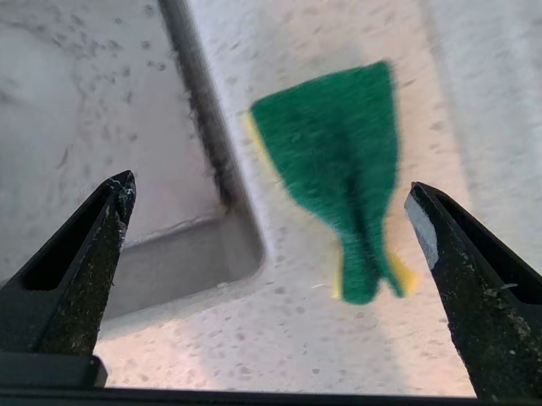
In this picture, how far from the camera is the spot at 165,378? around 16.3 cm
What's the range from the camera to the sponge near 335,163? around 15.1 cm
Report the depth value at the spot at 162,100. around 35.7 cm
How far does the camera sit from the spot at 377,150? around 15.1 cm
